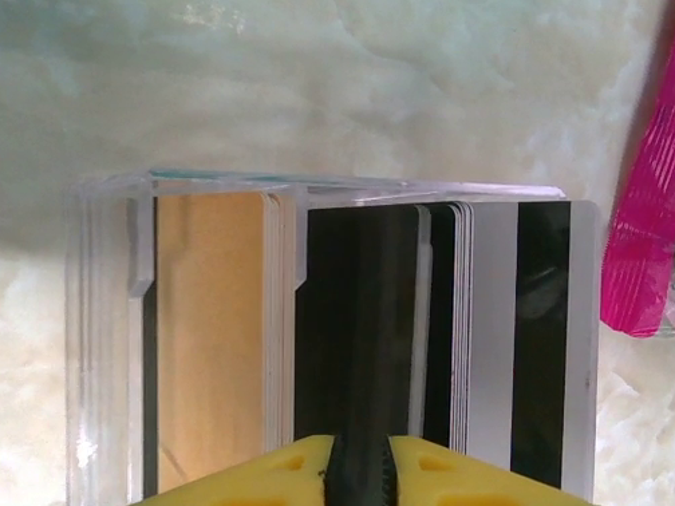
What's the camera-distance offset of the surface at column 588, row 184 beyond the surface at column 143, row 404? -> About 7.0 centimeters
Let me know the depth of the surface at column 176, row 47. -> About 15.8 centimeters
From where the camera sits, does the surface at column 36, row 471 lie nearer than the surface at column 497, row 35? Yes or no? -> Yes
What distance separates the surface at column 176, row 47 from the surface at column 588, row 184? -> About 16.9 centimeters
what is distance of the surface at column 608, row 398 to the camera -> About 22.7 centimeters
